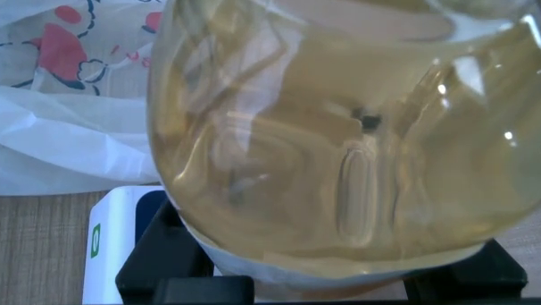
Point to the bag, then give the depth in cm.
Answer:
(67, 89), 21.0 cm

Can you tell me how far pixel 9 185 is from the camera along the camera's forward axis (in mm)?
159

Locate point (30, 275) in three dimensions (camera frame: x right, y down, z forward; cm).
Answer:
(-13.1, 6.8, 15.9)

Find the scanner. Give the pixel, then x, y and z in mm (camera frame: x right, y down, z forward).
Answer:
(120, 241), at (-74, 44, 143)

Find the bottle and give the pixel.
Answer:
(353, 144)

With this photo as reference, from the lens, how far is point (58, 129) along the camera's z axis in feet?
0.494

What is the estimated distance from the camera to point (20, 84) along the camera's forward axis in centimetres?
19.4

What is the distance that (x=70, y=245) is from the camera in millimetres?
174

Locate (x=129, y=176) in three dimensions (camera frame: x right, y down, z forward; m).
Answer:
(-0.085, 0.015, 0.175)

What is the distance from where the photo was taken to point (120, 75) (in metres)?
0.239

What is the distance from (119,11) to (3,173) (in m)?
0.165

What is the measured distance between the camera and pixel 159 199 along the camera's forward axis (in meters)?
0.159

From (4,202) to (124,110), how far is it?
0.095 meters

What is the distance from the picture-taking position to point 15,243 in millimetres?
161

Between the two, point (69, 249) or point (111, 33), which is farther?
point (111, 33)

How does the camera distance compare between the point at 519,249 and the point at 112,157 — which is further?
the point at 519,249

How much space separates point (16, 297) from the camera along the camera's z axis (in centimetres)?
15.2

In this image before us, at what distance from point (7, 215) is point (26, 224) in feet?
0.035

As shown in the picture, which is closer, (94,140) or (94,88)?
(94,140)

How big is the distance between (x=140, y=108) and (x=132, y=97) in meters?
0.013
